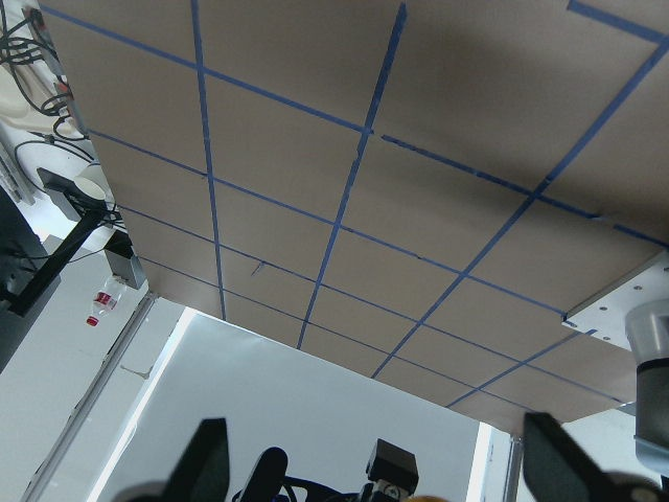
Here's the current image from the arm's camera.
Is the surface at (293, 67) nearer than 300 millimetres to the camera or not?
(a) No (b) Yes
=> (a) No
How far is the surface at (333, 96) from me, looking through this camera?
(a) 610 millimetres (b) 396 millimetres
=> (a) 610 millimetres
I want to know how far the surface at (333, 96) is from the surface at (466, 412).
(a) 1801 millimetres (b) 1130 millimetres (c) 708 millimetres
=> (b) 1130 millimetres
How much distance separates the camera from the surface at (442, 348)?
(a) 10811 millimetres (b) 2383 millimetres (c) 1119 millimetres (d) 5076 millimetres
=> (c) 1119 millimetres
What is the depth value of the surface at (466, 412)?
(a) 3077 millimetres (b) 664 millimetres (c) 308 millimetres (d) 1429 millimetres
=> (d) 1429 millimetres
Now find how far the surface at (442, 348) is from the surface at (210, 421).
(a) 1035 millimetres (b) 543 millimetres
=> (a) 1035 millimetres
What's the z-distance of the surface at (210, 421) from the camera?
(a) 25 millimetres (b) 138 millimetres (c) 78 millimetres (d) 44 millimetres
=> (b) 138 millimetres
